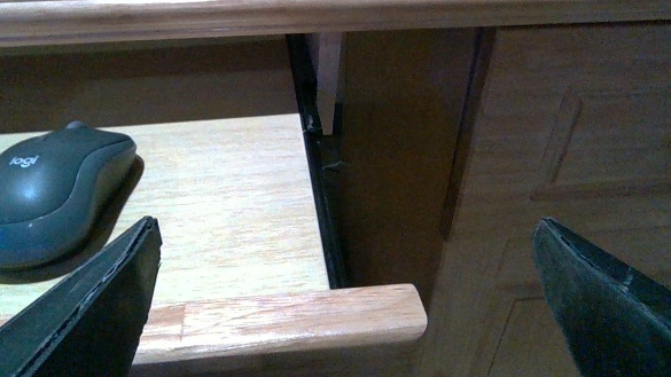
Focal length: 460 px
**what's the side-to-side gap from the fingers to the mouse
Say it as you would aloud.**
Left twelve centimetres.

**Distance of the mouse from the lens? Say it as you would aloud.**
Eighteen centimetres.

